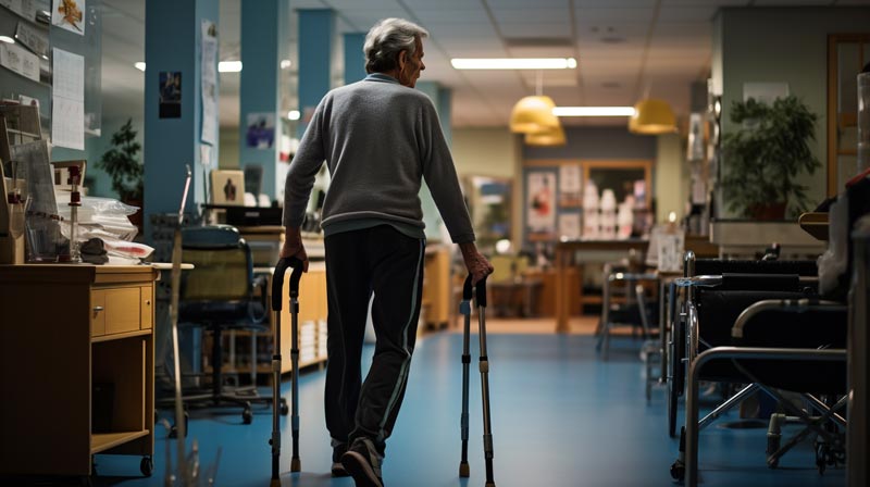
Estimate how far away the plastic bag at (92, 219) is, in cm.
459.0
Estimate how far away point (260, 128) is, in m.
8.781
